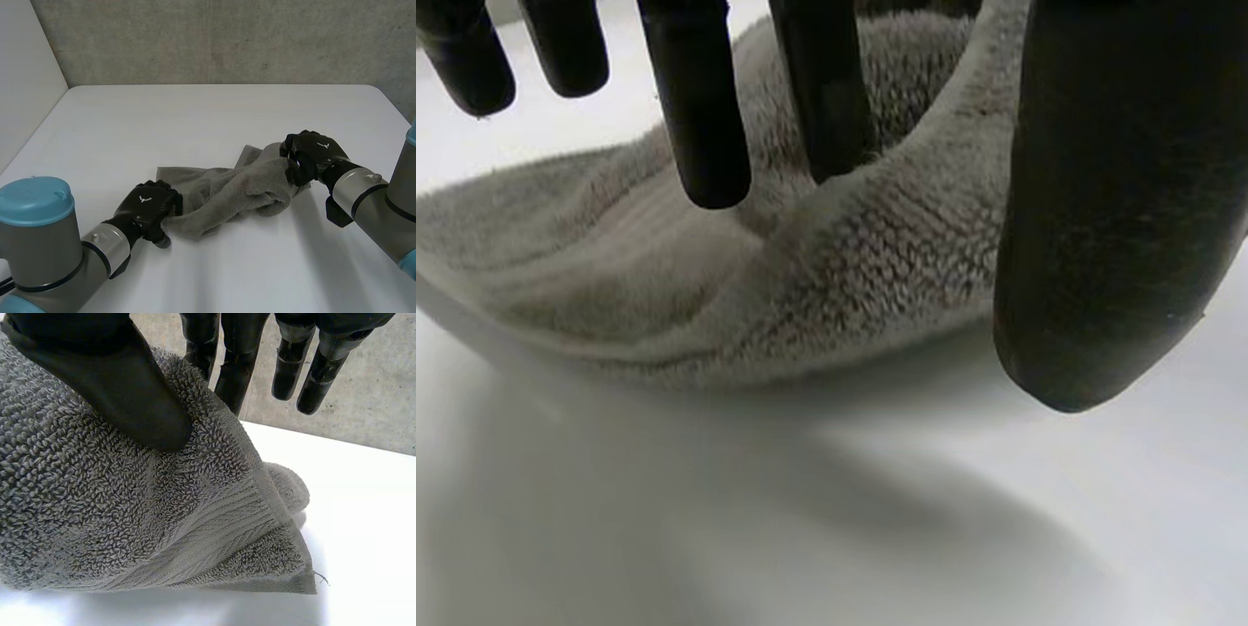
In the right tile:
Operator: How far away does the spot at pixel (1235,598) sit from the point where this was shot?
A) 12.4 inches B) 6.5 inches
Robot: B
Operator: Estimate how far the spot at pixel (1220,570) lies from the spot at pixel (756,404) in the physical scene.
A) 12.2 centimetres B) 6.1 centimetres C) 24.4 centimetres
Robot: A
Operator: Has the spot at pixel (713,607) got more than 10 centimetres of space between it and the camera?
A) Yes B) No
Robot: A
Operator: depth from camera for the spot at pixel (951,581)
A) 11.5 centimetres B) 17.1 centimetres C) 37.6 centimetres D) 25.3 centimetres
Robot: B
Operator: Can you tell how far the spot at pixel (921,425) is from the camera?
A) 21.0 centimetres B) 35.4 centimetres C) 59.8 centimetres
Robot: A
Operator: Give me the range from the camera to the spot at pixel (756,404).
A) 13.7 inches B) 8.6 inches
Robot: B
